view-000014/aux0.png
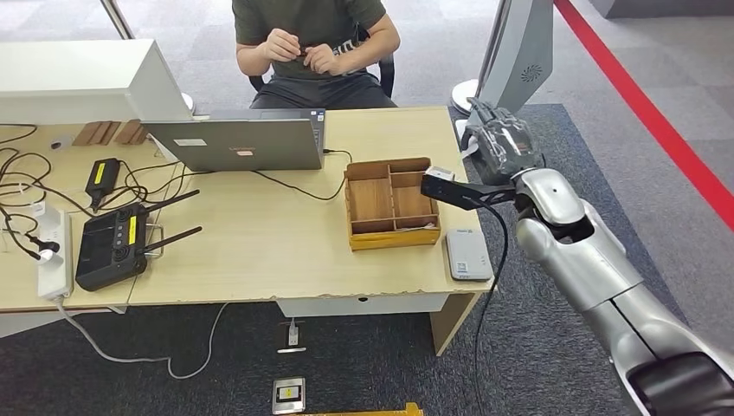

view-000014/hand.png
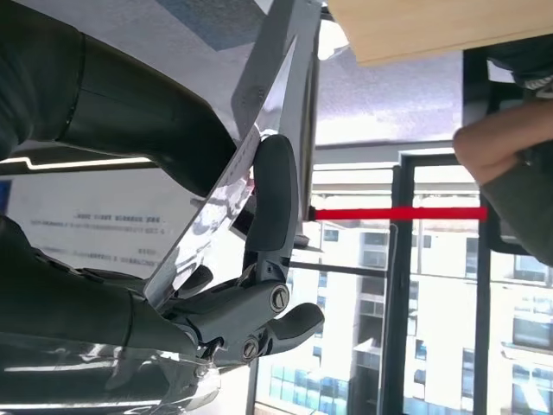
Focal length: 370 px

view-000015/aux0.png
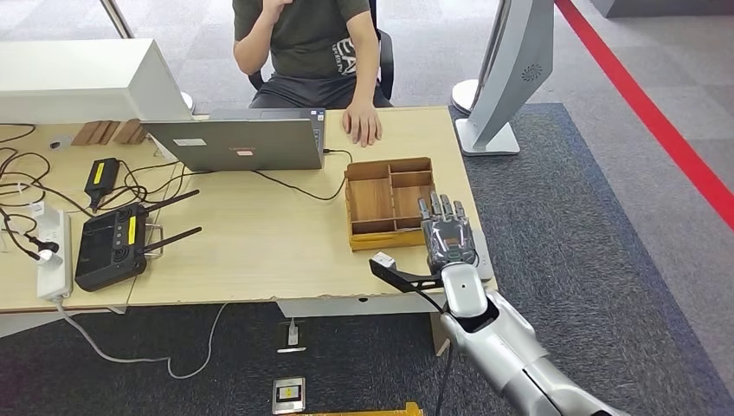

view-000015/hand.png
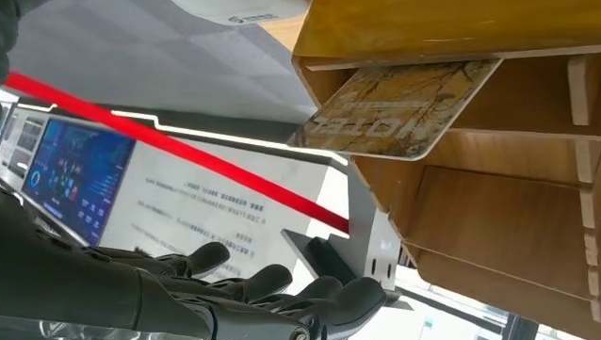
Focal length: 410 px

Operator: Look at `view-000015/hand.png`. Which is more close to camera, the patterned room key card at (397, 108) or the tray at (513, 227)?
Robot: the patterned room key card
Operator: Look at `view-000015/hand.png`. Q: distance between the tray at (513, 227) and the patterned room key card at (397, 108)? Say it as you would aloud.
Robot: thirteen centimetres
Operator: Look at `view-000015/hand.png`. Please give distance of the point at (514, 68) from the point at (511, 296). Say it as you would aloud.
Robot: fourteen centimetres
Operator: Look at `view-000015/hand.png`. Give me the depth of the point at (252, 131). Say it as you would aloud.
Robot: three hundred ninety-five centimetres
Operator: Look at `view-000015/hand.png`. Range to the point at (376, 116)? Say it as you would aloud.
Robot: thirteen centimetres
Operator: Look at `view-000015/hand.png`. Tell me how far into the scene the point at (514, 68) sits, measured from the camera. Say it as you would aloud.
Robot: fifteen centimetres
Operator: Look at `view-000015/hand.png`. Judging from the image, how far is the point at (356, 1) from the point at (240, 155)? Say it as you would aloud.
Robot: three hundred eighty-eight centimetres
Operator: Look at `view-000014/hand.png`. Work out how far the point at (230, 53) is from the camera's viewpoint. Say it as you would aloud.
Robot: two hundred centimetres
